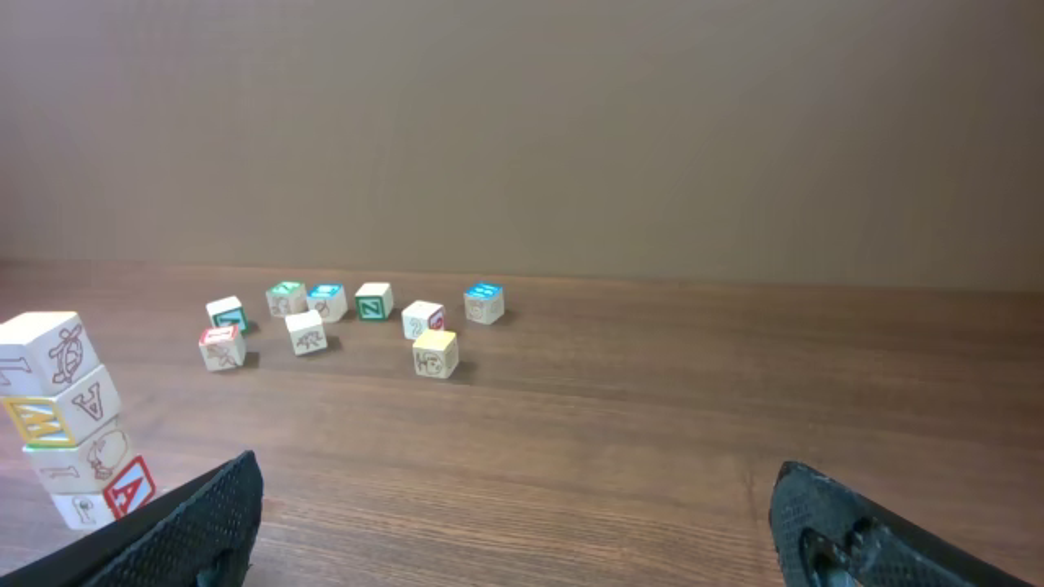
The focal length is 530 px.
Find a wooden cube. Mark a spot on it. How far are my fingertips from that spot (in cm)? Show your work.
Where the fingertips would meet: pixel (515, 486), depth: about 9.5 cm
Wooden cube: pixel (49, 357), depth: about 24.8 cm
Ahead = object depth - fingertip depth = 24.8 - 9.5 = 15.3 cm
Right of the fingertips: about -22.1 cm
Down from the fingertips: about -0.4 cm
Straight-line distance = sqrt(ahead^2 + right^2 + down^2) = sqrt(15.3^2 + (-22.1)^2 + (-0.4)^2) = 26.9 cm
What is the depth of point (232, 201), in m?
0.688
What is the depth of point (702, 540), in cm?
29.9
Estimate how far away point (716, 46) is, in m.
0.507
